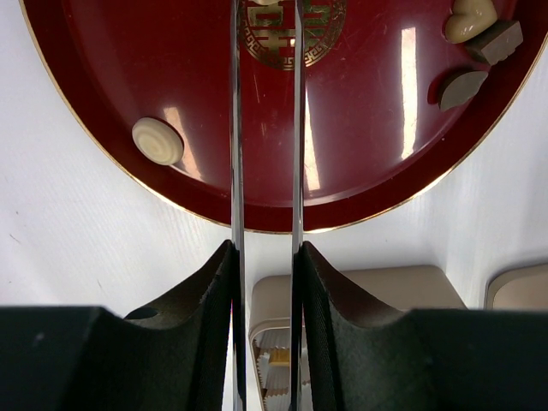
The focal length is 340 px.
Input: From the camera's spot, on which side of the cream heart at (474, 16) should I tell someone to look for the gold emblem, right or left?
Output: left
Input: Which way do you tap the cream heart, left or right in this view, to close the gap between it and the gold emblem?
Output: left
